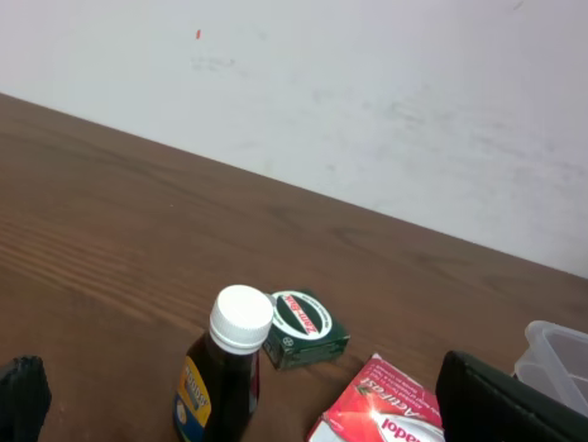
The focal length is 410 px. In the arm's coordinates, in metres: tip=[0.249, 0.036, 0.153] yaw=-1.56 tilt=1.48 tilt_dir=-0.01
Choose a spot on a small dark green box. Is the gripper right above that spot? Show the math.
Small dark green box: at (307, 340)
Spot straight below the gripper: below the picture
Offset right in the picture ≈ 0.096 m
Offset up in the picture ≈ 0.161 m
Picture right, in the arm's axes = (cos(yaw), sin(yaw)) = (cos(-1.56), sin(-1.56)) = (0.011, -1.000)
Picture up, in the arm's axes = (-sin(yaw), cos(yaw)) = (1.000, 0.011)
Move = offset right * picture right + offset up * picture up = 0.096 * (0.011, -1.000) + 0.161 * (1.000, 0.011) = (0.162, -0.094) m
Goal = tip + move = (0.249, 0.036) + (0.162, -0.094) = (0.411, -0.058) m
Distance to move = sqrt(0.162^2 + (-0.094)^2) = 0.187 m
Lined up (within 0.02 m)? 0.187 >= 0.02, so no
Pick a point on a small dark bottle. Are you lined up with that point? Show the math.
Small dark bottle: at (218, 386)
Spot straight below the gripper: below the picture
Offset right in the picture ≈ 0.019 m
Offset up in the picture ≈ 0.072 m
Picture right, in the arm's axes = (cos(yaw), sin(yaw)) = (cos(-1.56), sin(-1.56)) = (0.011, -1.000)
Picture up, in the arm's axes = (-sin(yaw), cos(yaw)) = (1.000, 0.011)
Move = offset right * picture right + offset up * picture up = 0.019 * (0.011, -1.000) + 0.072 * (1.000, 0.011) = (0.072, -0.018) m
Goal = tip + move = (0.249, 0.036) + (0.072, -0.018) = (0.321, 0.018) m
Distance to move = sqrt(0.072^2 + (-0.018)^2) = 0.074 m
Lined up (within 0.02 m)? 0.074 >= 0.02, so no
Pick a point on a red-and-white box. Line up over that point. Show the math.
Red-and-white box: at (379, 422)
Spot straight below the gripper: below the picture
Offset right in the picture ≈ 0.130 m
Offset up in the picture ≈ 0.092 m
Picture right, in the arm's axes = (cos(yaw), sin(yaw)) = (cos(-1.56), sin(-1.56)) = (0.011, -1.000)
Picture up, in the arm's axes = (-sin(yaw), cos(yaw)) = (1.000, 0.011)
Move = offset right * picture right + offset up * picture up = 0.130 * (0.011, -1.000) + 0.092 * (1.000, 0.011) = (0.093, -0.129) m
Goal = tip + move = (0.249, 0.036) + (0.093, -0.129) = (0.342, -0.093) m
Distance to move = sqrt(0.093^2 + (-0.129)^2) = 0.159 m
Lined up before the move (within 0.02 m)? 0.159 >= 0.02, so no
